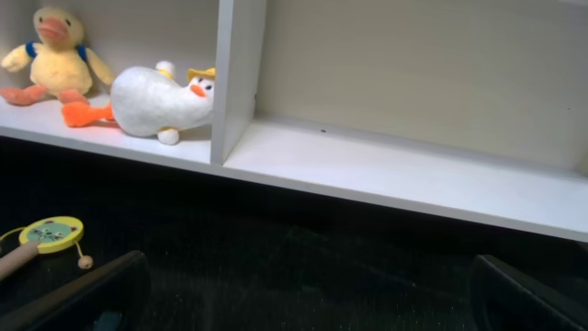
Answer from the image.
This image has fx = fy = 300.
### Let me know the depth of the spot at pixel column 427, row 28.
About 42.5cm

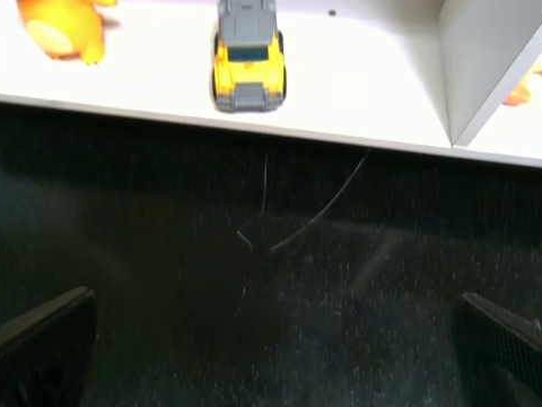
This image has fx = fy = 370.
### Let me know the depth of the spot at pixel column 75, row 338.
About 8.6cm

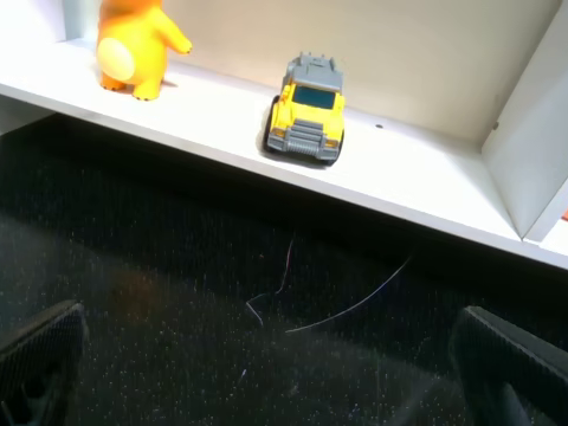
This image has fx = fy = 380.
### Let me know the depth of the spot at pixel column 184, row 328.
About 27.1cm

